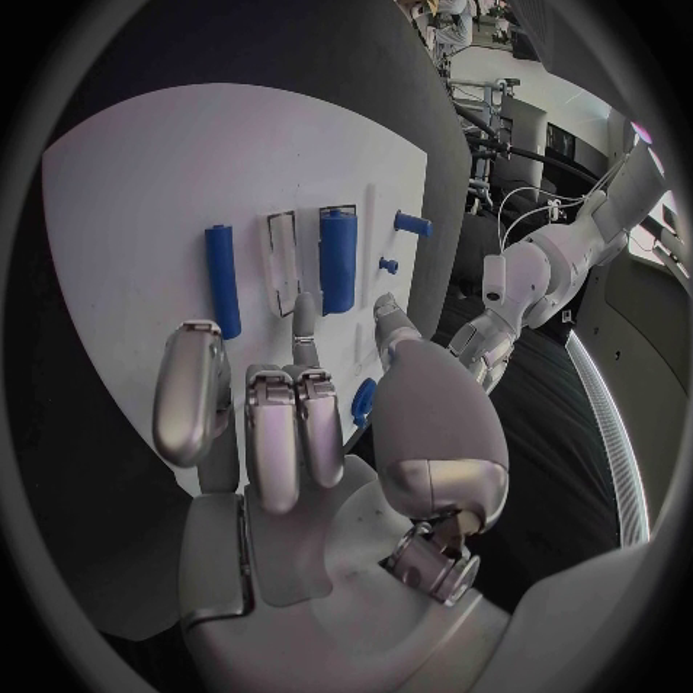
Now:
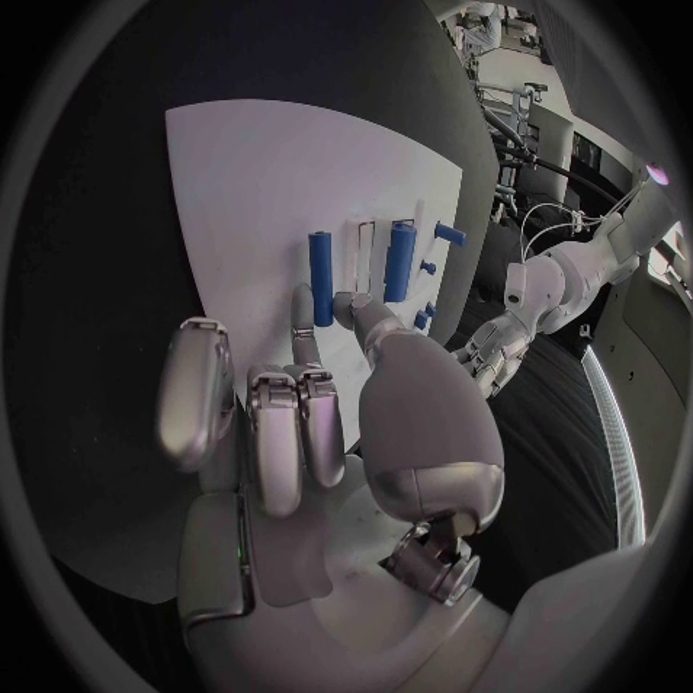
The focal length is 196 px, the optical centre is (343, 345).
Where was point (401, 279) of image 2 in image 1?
[344, 283]
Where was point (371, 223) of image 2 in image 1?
[288, 213]
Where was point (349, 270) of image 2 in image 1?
[267, 277]
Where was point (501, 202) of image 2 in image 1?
[476, 197]
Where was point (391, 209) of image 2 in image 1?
[327, 196]
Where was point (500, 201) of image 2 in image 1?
[475, 196]
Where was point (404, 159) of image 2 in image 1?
[342, 134]
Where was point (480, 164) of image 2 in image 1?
[448, 151]
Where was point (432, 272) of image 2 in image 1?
[393, 271]
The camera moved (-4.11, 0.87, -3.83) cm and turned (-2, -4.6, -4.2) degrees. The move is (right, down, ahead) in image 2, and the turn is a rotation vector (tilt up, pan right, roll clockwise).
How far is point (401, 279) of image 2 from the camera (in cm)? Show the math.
Match in image 1: (344, 283)
Lens distortion: too large to triangulate
Estimated depth ≈ 17.6 cm
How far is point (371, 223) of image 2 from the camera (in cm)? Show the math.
Match in image 1: (288, 213)
Lens distortion: too large to triangulate
Estimated depth ≈ 14.3 cm
